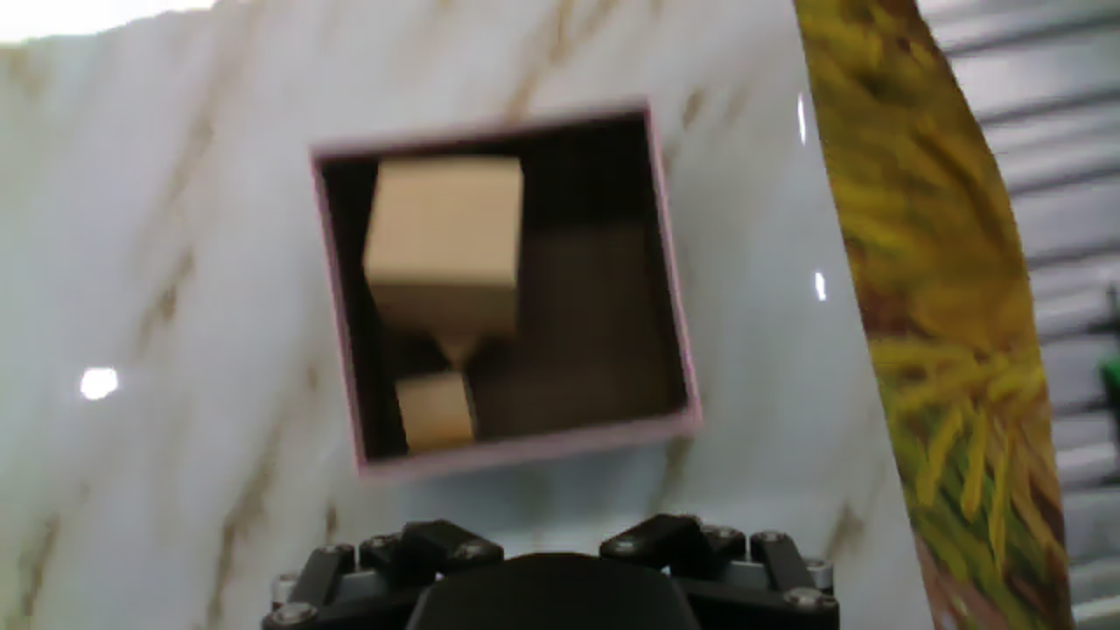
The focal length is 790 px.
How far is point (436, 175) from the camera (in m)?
0.333
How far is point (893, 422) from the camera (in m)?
0.397
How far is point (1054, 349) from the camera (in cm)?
40.1
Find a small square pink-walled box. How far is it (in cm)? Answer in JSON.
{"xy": [581, 385], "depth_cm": 39.2}
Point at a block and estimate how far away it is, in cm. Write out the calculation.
Location: (445, 221)
Opposite edges: (365, 241), (519, 248)
Span in pixels = √((519 - 365)² + (248 - 241)²) = 154 px
Real span ≈ 6.3 cm
Depth = focal length · real span / span in pixels = 790 · 6.3 / 154 = 32.3 cm
